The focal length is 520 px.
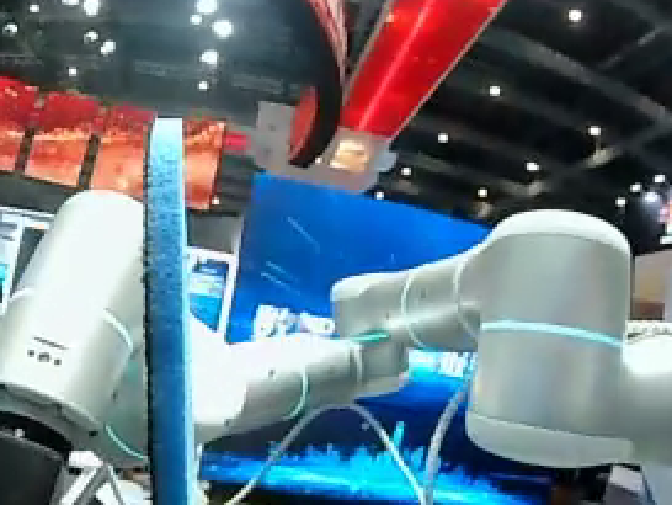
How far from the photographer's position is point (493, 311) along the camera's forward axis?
37.8 cm

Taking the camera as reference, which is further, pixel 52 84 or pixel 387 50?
pixel 52 84

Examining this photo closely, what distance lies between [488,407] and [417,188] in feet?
24.004

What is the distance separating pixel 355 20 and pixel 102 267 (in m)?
5.779

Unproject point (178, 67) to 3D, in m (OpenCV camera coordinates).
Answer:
(-1.987, -2.541, 6.515)

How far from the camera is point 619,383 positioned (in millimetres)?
336

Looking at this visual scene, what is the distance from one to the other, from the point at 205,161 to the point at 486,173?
396.7 cm

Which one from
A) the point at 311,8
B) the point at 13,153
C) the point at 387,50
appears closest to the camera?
the point at 311,8

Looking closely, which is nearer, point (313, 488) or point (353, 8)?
point (313, 488)

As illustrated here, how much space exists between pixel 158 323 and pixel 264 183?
7.755 feet

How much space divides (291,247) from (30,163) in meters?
5.379

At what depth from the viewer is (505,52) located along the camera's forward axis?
541.0cm

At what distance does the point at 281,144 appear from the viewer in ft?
22.502

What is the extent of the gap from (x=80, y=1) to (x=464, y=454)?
19.605ft

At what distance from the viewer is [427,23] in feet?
15.086

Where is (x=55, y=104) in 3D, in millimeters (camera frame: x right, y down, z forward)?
(-3675, -2146, 6187)

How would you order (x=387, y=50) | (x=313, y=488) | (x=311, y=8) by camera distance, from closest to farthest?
(x=313, y=488) < (x=311, y=8) < (x=387, y=50)

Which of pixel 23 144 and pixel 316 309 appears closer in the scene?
pixel 316 309

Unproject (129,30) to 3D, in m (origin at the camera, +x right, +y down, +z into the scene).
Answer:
(-2.380, -2.841, 5.721)

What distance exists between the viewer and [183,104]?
22.254 feet

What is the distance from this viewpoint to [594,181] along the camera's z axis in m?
6.912

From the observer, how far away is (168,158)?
100 mm

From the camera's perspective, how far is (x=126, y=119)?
653.4 cm
